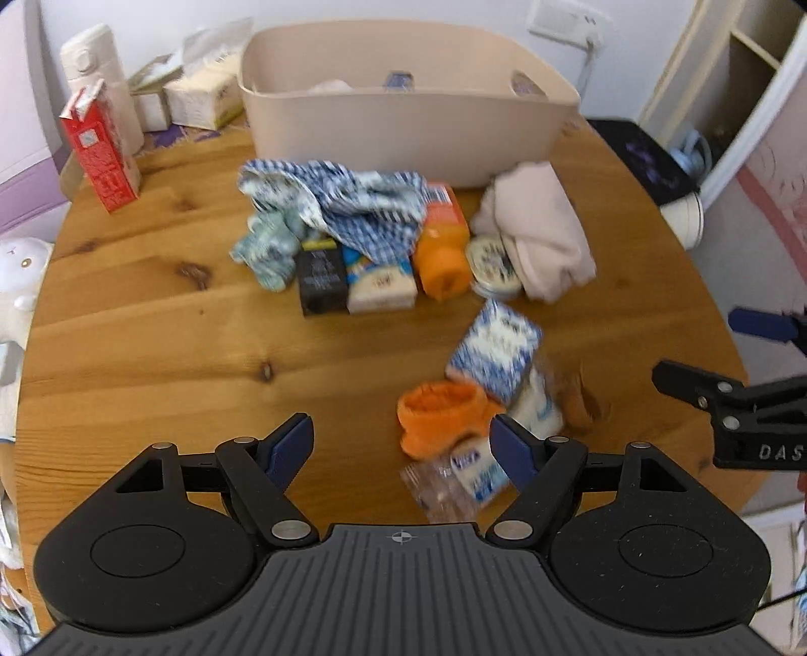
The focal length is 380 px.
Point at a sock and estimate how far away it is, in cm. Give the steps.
Position in the image: (438, 417)
Edge pixels: (402, 432), (487, 395)
Size in the image = sqrt((487 - 402)^2 + (432 - 395)^2) = 93 px
True size: about 6.1 cm
Depth = focal length * true size / size in the image = 380 * 6.1 / 93 = 24.9 cm
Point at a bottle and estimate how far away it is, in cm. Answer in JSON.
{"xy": [441, 242], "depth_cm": 26.7}
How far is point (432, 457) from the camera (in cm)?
23.5
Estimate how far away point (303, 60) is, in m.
0.340
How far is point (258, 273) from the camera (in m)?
0.257
